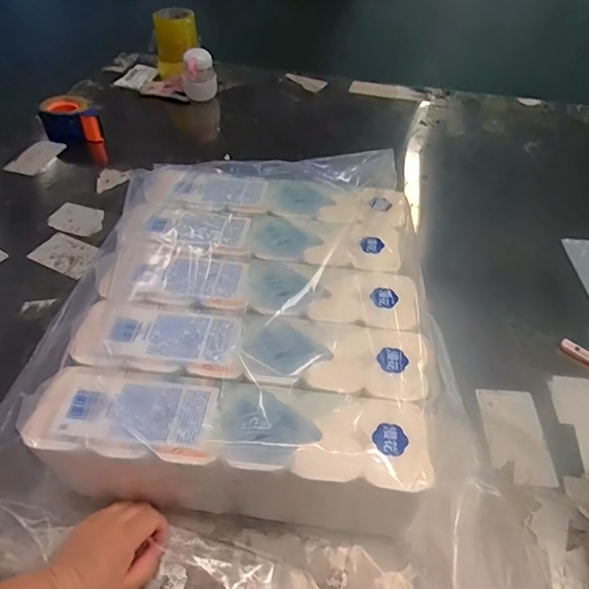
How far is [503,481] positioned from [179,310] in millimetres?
427

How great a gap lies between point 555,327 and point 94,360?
2.069 ft

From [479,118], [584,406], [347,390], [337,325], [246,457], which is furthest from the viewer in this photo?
[479,118]

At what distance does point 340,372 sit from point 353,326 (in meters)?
0.066

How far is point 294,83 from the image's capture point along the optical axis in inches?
52.13

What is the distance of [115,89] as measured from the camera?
1.249 metres

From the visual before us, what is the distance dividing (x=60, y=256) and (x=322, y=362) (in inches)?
20.49

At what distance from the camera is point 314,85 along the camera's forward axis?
4.272ft

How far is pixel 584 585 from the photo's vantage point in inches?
19.31

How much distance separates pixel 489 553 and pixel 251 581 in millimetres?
252

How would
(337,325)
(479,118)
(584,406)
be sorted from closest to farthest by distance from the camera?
1. (337,325)
2. (584,406)
3. (479,118)

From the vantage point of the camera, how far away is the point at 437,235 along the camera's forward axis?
2.600 ft

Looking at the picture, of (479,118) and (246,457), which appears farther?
(479,118)

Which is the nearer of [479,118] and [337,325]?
[337,325]

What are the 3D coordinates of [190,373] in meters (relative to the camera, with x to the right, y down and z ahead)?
(-0.110, 0.084, 0.504)

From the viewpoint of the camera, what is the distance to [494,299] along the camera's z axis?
28.78 inches

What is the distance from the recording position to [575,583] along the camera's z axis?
0.492 meters

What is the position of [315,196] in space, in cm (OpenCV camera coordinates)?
(3.0, -14.5, 70.6)

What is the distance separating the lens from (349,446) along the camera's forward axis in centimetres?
45.0

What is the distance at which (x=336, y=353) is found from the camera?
1.718 ft

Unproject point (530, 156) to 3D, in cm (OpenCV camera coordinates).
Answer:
(52.3, -30.7, 105.9)

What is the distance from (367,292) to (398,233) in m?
0.138
